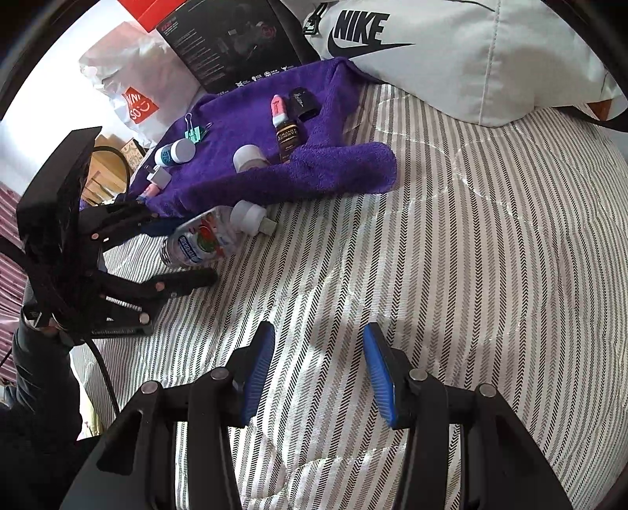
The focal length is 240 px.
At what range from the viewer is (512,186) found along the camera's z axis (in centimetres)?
12.6

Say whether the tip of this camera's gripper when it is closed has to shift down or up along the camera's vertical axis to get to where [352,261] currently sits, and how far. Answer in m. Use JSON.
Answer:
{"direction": "up", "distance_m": 0.040}

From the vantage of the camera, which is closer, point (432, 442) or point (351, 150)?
point (432, 442)

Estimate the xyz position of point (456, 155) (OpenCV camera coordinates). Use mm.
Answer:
(107, -87, 152)

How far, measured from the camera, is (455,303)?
0.382 ft

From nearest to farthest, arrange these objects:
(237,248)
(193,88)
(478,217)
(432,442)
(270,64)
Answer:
(432,442) < (478,217) < (237,248) < (270,64) < (193,88)

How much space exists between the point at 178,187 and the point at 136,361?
0.22 metres

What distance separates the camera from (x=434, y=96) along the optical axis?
0.16 meters

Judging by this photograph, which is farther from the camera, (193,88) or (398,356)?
(193,88)

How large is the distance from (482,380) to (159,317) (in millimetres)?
257

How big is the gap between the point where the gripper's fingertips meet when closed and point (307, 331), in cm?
1.4

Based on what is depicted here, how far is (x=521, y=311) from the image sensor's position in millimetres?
99

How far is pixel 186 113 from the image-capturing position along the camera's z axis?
36.8 cm

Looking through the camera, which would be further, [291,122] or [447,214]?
[291,122]

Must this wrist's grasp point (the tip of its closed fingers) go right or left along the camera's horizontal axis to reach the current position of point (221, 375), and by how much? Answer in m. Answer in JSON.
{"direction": "left", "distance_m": 0.036}

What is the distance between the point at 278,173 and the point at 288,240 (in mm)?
48

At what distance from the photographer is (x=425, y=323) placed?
119 mm

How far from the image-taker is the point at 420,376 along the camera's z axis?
0.07 m

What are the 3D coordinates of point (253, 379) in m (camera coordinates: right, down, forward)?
(-0.024, 0.041, 0.080)

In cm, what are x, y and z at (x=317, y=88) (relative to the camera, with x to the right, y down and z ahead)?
(-0.2, -21.5, 23.3)

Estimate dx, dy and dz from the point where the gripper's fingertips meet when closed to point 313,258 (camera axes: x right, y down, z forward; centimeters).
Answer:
(-0.5, -4.2, 3.0)

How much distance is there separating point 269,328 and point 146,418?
0.07m

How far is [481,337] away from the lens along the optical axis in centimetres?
10.4

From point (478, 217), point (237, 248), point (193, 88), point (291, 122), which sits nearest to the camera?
point (478, 217)

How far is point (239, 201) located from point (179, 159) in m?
0.18

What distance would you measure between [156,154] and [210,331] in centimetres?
30.6

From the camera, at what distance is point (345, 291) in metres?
0.14
